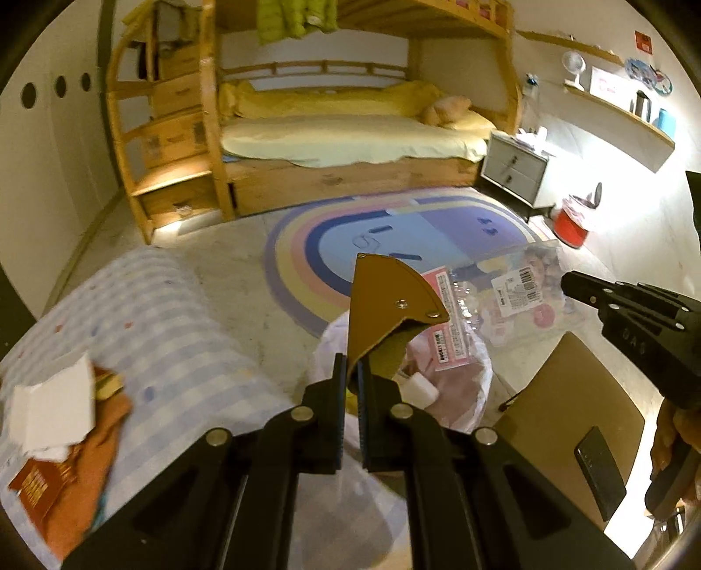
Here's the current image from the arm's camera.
Determine whether the brown card scrap at (386, 307) is positioned farther from the camera than the brown chair seat at (565, 421). Answer yes or no.
no

Could you check which is nearer to the camera, pixel (231, 200) or the wrapper at (504, 294)?
the wrapper at (504, 294)

I'm trying to tell which is farther from the camera, the checked cloth at (175, 351) or pixel (183, 397).
the checked cloth at (175, 351)

From where the camera is, is pixel (379, 436) the more distant one compared to pixel (464, 204)? Answer yes or no.
no

Say how far the wrapper at (504, 294) is from the brown chair seat at (565, 421). Give it in millimeters.
263 millimeters

Need depth of pixel (303, 90) from the camera. Give it in millimeters.
1886 millimeters

